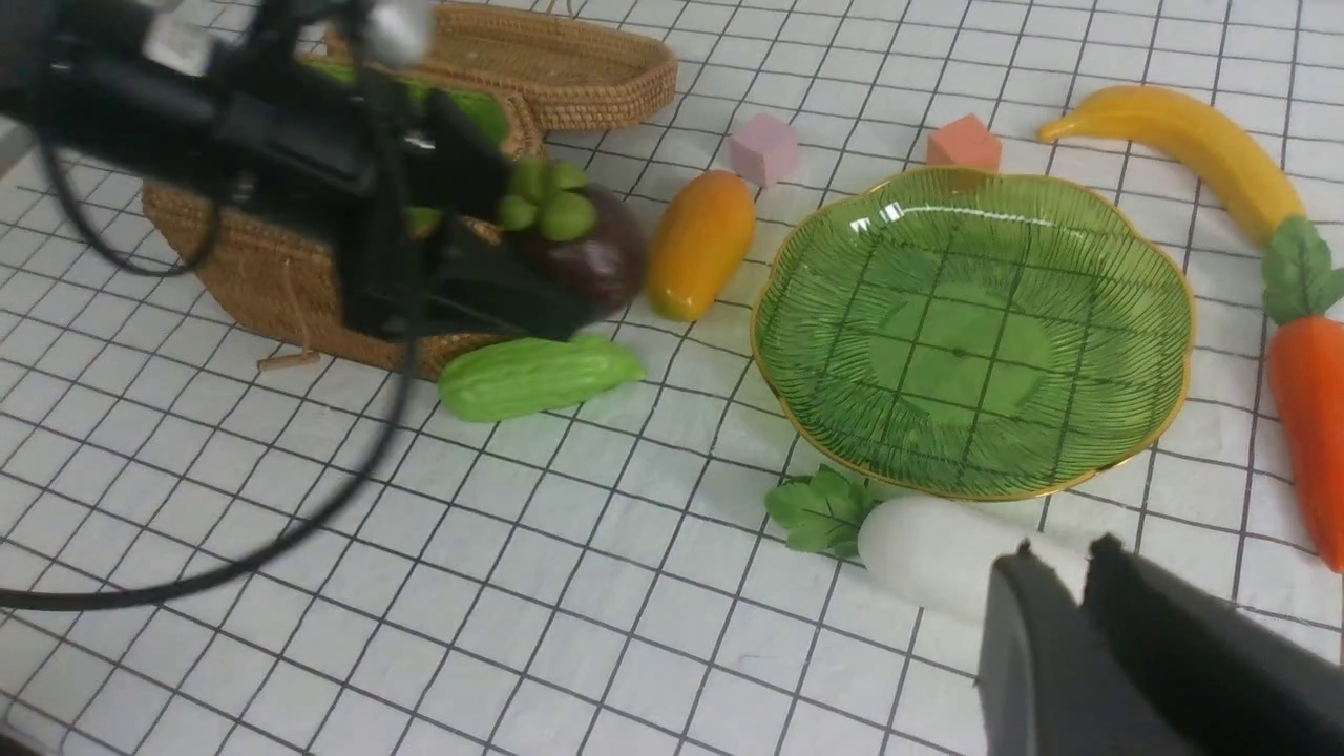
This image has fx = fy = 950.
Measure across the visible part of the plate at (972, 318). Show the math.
True span ≈ 24.8 cm
Edge pixels: (754, 311), (1190, 357)
Span in pixels = √((1190 − 754)² + (357 − 311)²) = 438 px
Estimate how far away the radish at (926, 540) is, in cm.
48.4
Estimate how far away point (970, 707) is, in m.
0.474
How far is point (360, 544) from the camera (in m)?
0.590
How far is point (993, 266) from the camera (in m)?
0.628
